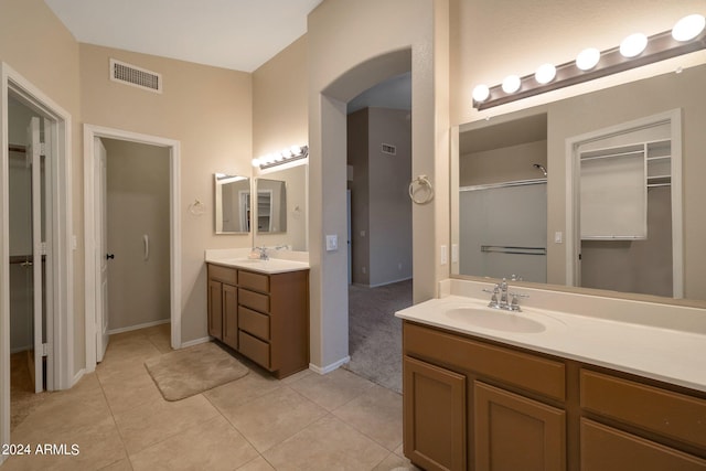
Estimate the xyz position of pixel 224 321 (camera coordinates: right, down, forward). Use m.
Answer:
(-1.27, 0.85, 2.90)

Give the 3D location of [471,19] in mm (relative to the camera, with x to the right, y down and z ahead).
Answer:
(699, -1274, 1731)

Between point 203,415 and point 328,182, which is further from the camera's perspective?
point 328,182

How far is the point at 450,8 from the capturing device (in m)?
1.81

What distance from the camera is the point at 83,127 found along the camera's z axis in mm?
2508

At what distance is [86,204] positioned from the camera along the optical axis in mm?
2488

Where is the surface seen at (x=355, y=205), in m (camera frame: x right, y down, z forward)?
(0.06, -0.62, 6.11)

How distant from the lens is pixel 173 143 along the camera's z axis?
2.98 m

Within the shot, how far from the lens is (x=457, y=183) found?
1783 mm

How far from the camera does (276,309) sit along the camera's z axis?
236cm

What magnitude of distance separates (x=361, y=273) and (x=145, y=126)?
4.24 metres

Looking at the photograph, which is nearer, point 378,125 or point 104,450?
point 104,450

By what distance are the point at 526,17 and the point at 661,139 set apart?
89cm

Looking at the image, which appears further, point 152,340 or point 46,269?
point 152,340

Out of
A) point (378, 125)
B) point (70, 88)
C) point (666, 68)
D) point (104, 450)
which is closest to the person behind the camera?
point (666, 68)

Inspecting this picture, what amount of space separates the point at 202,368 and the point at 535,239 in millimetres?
2769

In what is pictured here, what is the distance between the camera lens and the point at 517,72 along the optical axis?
157cm

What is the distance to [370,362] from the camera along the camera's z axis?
2666 mm

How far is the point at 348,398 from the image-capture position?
213 cm

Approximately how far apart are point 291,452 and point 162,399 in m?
1.17

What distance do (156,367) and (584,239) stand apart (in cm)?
331

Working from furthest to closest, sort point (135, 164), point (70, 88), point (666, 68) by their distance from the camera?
point (135, 164)
point (70, 88)
point (666, 68)

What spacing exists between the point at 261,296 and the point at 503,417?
6.00ft
